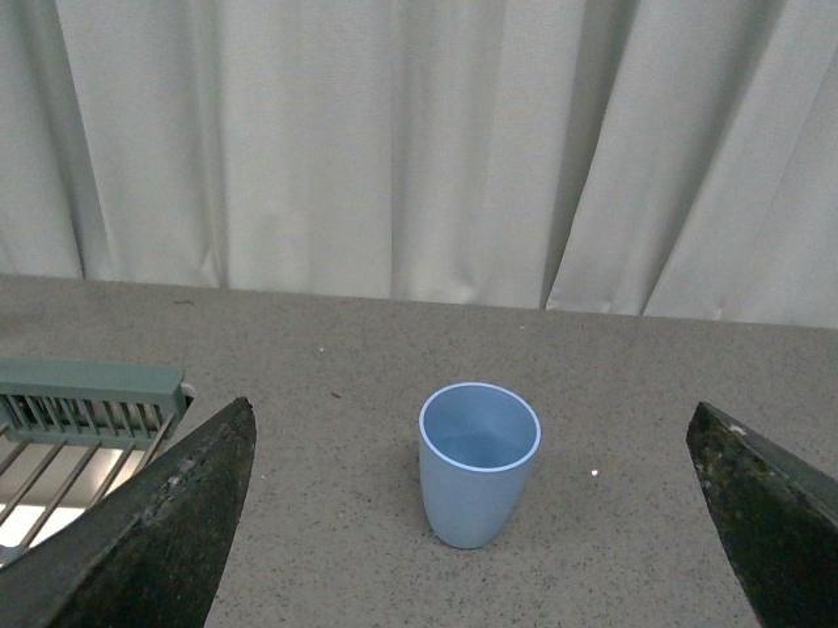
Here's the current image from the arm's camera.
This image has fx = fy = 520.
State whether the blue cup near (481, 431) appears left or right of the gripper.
right
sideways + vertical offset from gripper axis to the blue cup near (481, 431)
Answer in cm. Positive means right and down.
[3.8, 19.7]
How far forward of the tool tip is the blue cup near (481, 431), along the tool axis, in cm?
22.1
